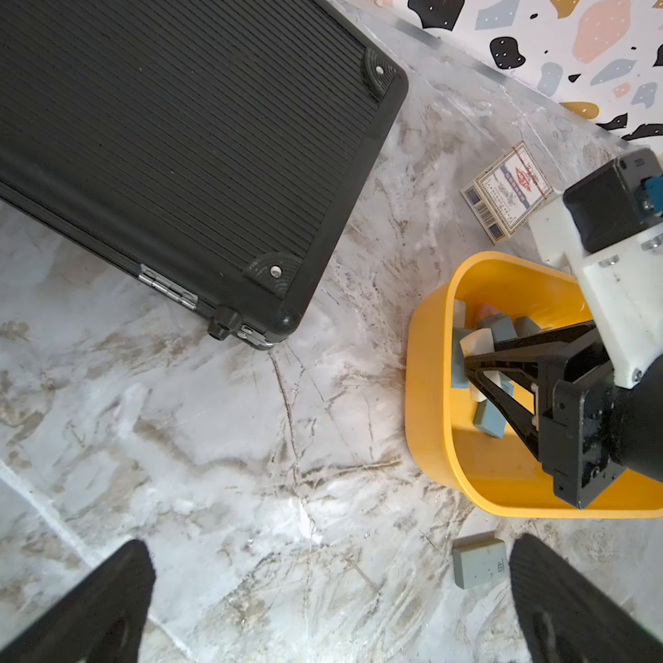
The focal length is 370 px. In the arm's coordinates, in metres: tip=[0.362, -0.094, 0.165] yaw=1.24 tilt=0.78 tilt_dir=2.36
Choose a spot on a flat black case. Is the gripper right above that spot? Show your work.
Flat black case: at (106, 132)
Where the gripper would land: (235, 484)
Error right in the image ≈ -0.081 m
Error up in the image ≈ 0.161 m
Image right, in the arm's axes = (cos(yaw), sin(yaw)) = (cos(1.24), sin(1.24)) = (0.325, 0.946)
Image up, in the arm's axes = (-sin(yaw), cos(yaw)) = (-0.946, 0.325)
Move = error right × image right + error up × image up = -0.081 × (0.325, 0.946) + 0.161 × (-0.946, 0.325) = (-0.179, -0.024) m
Target = tip + move = (0.362, -0.094) + (-0.179, -0.024) = (0.183, -0.118) m
Distance to move = √((-0.179)² + (-0.024)²) = 0.181 m
Lined up (within 0.02 m)? 0.181 ≥ 0.02, so no
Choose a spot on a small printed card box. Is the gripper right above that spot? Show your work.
Small printed card box: at (507, 193)
Where the gripper would land: (235, 484)
Error right in the image ≈ 0.228 m
Error up in the image ≈ 0.229 m
Image right, in the arm's axes = (cos(yaw), sin(yaw)) = (cos(1.24), sin(1.24)) = (0.325, 0.946)
Image up, in the arm's axes = (-sin(yaw), cos(yaw)) = (-0.946, 0.325)
Move = error right × image right + error up × image up = 0.228 × (0.325, 0.946) + 0.229 × (-0.946, 0.325) = (-0.143, 0.290) m
Target = tip + move = (0.362, -0.094) + (-0.143, 0.290) = (0.219, 0.196) m
Distance to move = √((-0.143)² + 0.290²) = 0.323 m
Lined up (within 0.02 m)? 0.323 ≥ 0.02, so no
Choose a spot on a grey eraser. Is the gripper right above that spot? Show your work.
Grey eraser: at (479, 567)
Where the gripper would land: (235, 484)
Error right in the image ≈ 0.184 m
Error up in the image ≈ -0.064 m
Image right, in the arm's axes = (cos(yaw), sin(yaw)) = (cos(1.24), sin(1.24)) = (0.325, 0.946)
Image up, in the arm's axes = (-sin(yaw), cos(yaw)) = (-0.946, 0.325)
Move = error right × image right + error up × image up = 0.184 × (0.325, 0.946) + (-0.064) × (-0.946, 0.325) = (0.120, 0.153) m
Target = tip + move = (0.362, -0.094) + (0.120, 0.153) = (0.482, 0.059) m
Distance to move = √(0.120² + 0.153²) = 0.194 m
Lined up (within 0.02 m)? 0.194 ≥ 0.02, so no
